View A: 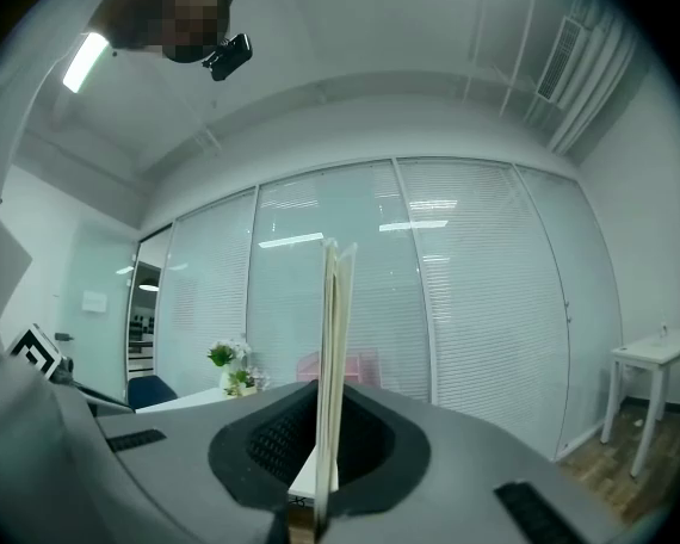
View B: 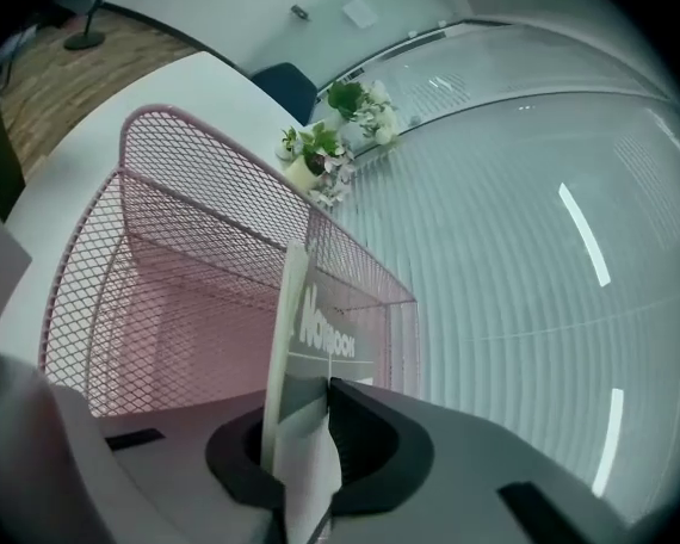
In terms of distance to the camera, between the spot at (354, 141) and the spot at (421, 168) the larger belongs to the spot at (354, 141).
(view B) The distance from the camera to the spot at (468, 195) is 0.30 meters.
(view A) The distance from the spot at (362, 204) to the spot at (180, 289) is 1.68 meters.
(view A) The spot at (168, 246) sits 1.46 meters from the camera.
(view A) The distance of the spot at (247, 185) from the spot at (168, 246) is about 1.11 meters.
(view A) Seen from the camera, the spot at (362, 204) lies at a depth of 1.22 meters.
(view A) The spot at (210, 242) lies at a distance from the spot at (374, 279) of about 1.40 meters.
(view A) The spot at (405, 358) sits 0.88 meters from the camera.
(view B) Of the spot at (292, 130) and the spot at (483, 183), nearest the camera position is the spot at (483, 183).
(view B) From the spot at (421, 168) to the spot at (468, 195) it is 0.14 meters.
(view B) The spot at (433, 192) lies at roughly 0.34 meters from the camera.
